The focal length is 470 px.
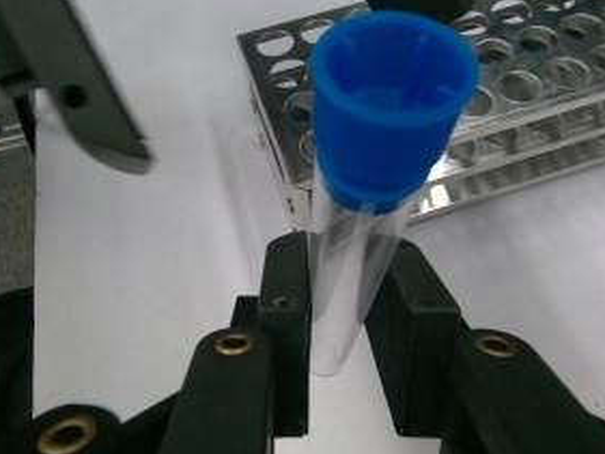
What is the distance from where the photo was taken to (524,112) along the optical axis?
0.673ft

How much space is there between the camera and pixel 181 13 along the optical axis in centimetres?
37.1

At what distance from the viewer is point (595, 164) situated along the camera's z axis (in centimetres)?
27.5

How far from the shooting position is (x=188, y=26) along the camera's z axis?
1.191ft

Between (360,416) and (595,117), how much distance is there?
7.36 inches

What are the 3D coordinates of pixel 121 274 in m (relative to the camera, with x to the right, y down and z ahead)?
(-0.102, 0.027, 0.260)

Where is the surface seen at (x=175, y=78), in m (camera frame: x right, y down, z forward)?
(-0.092, -0.107, 0.336)

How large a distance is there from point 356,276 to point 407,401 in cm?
2.5

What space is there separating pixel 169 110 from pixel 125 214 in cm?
8.4

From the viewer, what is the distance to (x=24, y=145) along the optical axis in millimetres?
1217

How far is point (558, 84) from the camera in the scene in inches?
8.31

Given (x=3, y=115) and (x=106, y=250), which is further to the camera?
(x=3, y=115)

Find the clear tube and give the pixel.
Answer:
[352,267]

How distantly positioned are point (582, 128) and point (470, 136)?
0.074 m

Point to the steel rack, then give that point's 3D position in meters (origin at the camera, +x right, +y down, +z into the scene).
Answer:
(565, 95), at (0.115, -0.057, 0.208)

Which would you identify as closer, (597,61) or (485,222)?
(597,61)

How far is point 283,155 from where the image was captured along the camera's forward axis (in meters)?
0.202

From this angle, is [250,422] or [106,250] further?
[106,250]

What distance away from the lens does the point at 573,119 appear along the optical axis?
23.7 centimetres
